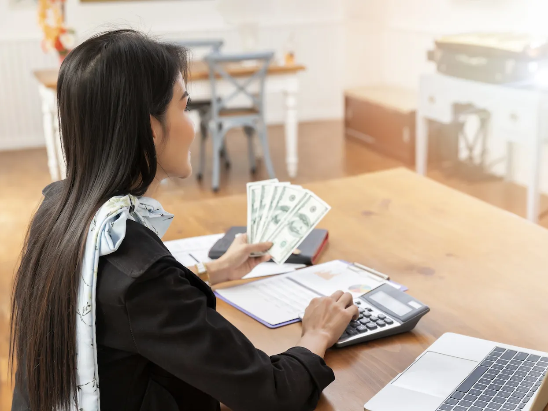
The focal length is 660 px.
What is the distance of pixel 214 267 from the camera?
1.35 meters

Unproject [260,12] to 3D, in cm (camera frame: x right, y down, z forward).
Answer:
(-13, -183, 624)

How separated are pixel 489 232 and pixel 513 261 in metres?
0.18

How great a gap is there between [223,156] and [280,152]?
0.56 m

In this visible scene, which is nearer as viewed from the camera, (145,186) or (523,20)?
(145,186)

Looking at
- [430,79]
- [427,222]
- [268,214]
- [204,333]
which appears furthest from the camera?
[430,79]

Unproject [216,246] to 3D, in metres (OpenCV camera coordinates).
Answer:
(-0.13, 0.09, 1.50)

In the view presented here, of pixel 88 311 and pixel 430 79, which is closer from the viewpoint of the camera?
pixel 88 311

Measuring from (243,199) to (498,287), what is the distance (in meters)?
0.85

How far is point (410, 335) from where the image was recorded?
113cm

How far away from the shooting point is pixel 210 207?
1.87 m

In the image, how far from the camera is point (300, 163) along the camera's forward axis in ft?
16.5

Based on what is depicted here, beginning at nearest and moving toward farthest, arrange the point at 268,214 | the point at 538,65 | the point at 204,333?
1. the point at 204,333
2. the point at 268,214
3. the point at 538,65

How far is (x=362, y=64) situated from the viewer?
6348mm

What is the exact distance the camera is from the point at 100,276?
34.0 inches

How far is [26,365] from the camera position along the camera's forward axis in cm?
98

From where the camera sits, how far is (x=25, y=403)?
103 cm

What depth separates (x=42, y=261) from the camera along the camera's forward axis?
94 centimetres

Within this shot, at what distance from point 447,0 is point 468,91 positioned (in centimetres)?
142

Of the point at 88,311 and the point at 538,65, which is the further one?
the point at 538,65

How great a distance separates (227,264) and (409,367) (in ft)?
1.56

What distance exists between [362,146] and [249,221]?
418cm

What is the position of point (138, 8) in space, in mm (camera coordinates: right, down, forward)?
(-1222, -1782, 5970)
